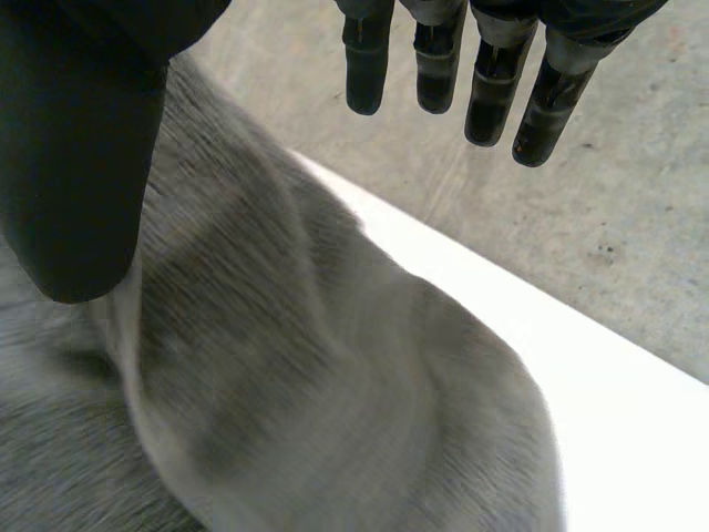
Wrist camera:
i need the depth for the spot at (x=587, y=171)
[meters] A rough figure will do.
0.48
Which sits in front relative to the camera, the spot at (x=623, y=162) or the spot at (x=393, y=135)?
spot at (x=623, y=162)
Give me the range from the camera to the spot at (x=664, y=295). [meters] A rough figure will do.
0.46
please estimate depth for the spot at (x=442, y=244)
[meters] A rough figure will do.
0.54
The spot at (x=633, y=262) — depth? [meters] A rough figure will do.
0.47
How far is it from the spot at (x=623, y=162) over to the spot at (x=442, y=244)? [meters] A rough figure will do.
0.21
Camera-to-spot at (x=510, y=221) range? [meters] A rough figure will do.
0.53
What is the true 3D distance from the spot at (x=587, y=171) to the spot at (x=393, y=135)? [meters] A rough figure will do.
0.25
